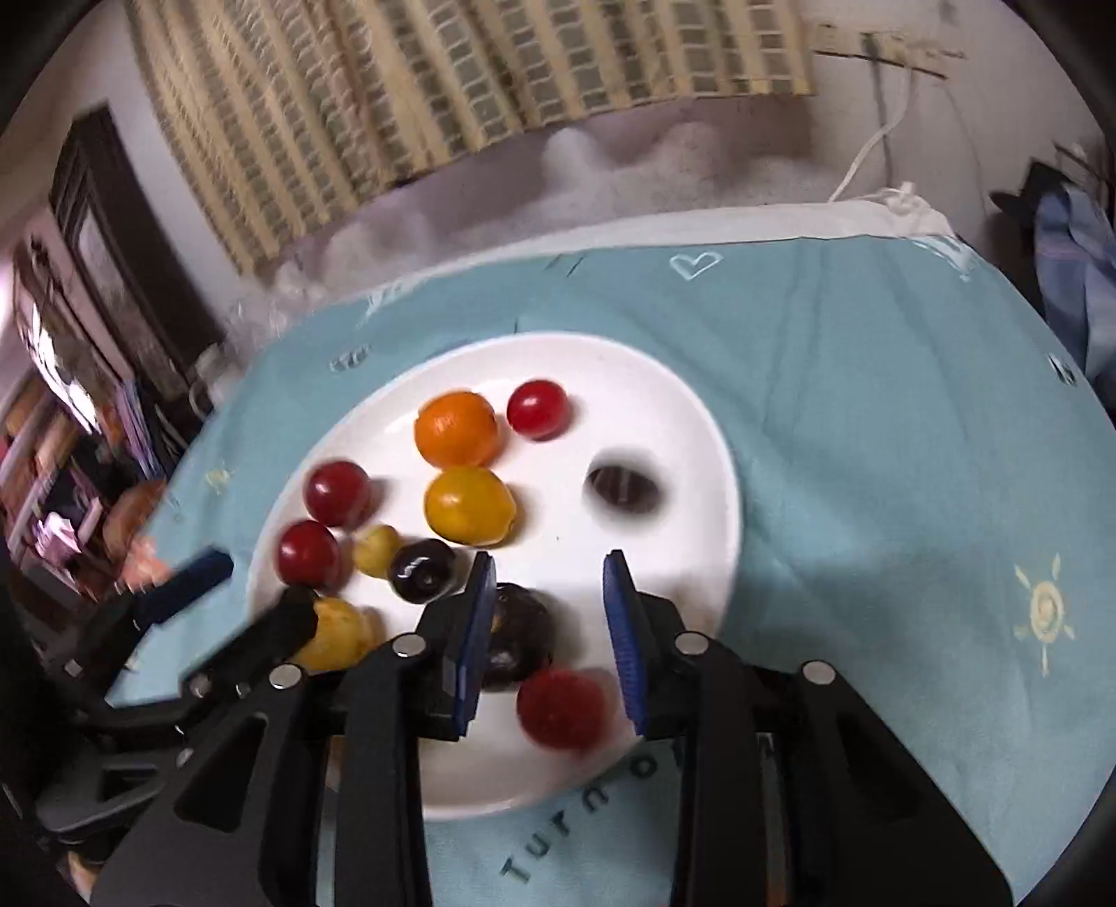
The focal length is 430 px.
Prompt: Under the rule 'ignore the red fruit @ (561, 708) unless it is the nearer of it and the dark plum to the lens', is the red fruit @ (561, 708) ignored?
Response: no

Prompt: If detections are sorted by top-left-origin y in descending order, which comes first, the red fruit @ (561, 708) or the dark plum?
Response: the red fruit

Prompt: If pixels are streamed from the bottom row upward, does the dark plum arrive after the red fruit @ (561, 708)?
Response: yes

Prompt: If the camera's view of one object were obstructed by the other after lining them up, which would be doing the obstructing, the dark plum or the red fruit @ (561, 708)?
Response: the red fruit

